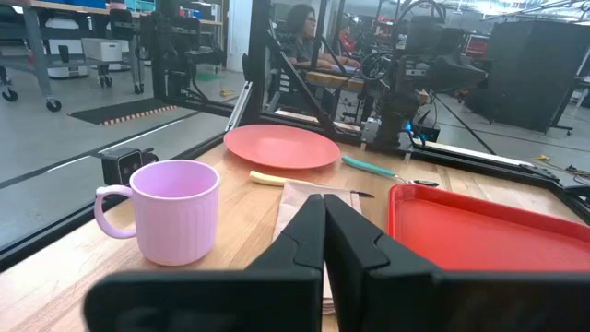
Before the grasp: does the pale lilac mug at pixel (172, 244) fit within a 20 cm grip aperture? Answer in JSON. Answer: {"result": true}
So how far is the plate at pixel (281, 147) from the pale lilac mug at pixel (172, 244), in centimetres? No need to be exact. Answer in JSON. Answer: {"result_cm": 41}
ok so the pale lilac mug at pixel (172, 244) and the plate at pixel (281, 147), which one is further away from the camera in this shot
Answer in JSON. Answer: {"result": "plate"}
